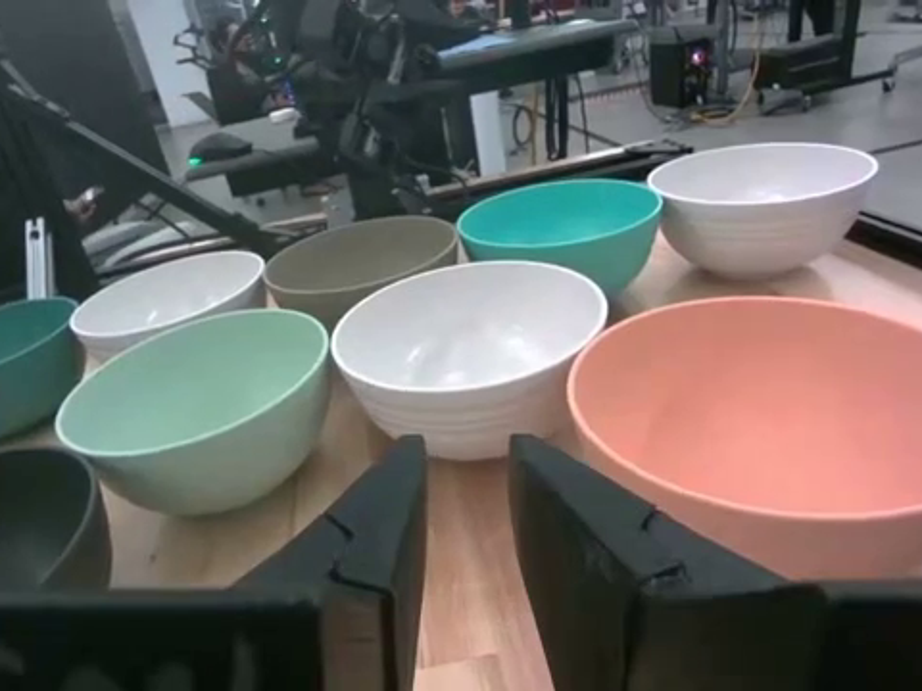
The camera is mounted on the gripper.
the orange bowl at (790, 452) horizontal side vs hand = Right.
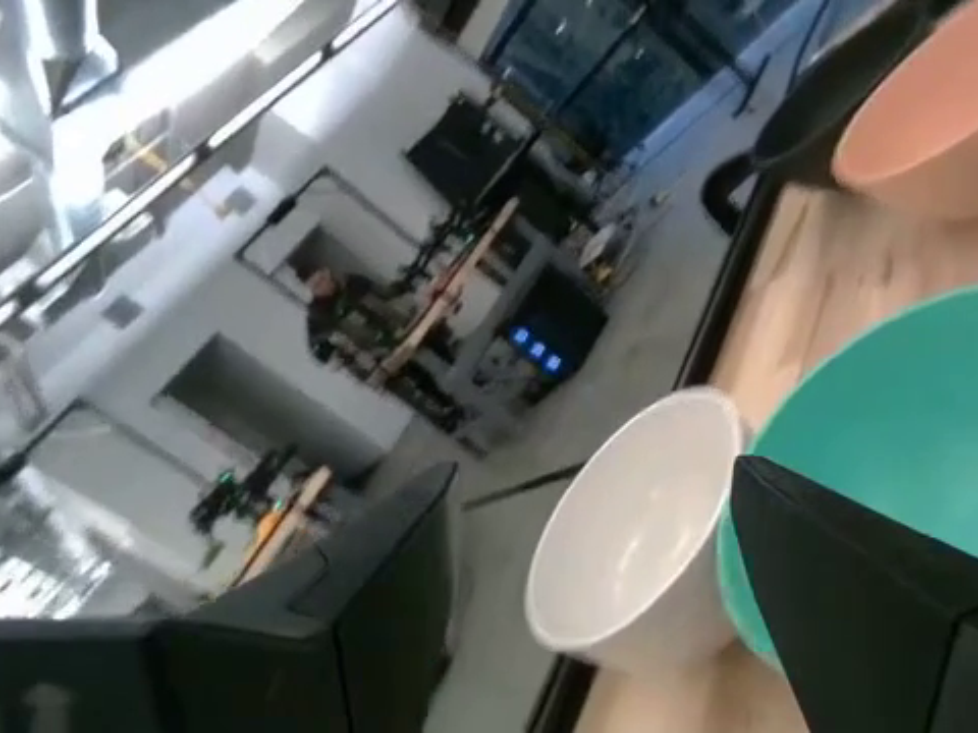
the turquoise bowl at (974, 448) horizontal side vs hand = Right.
